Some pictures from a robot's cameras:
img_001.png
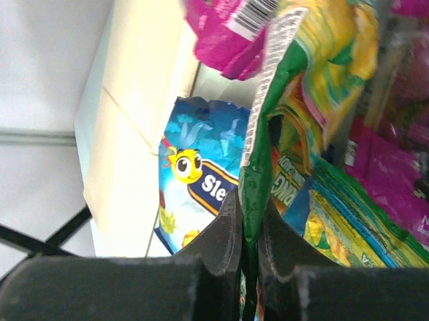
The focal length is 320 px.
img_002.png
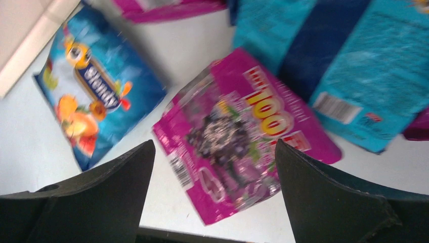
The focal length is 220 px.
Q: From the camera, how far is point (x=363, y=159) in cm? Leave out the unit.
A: 22.3
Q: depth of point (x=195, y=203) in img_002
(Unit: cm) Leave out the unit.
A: 24.2
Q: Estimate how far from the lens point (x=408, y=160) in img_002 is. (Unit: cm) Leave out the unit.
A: 20.9
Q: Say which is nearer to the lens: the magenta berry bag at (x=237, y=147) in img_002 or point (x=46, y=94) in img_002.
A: magenta berry bag at (x=237, y=147) in img_002
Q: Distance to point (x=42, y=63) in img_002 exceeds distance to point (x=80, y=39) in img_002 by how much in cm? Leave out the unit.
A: 9.6
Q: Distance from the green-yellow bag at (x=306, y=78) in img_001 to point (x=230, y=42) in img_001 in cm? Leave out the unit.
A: 13.5
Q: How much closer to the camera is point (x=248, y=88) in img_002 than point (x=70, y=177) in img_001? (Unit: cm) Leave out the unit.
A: 64.2
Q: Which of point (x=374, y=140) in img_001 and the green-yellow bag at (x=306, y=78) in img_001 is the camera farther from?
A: point (x=374, y=140) in img_001
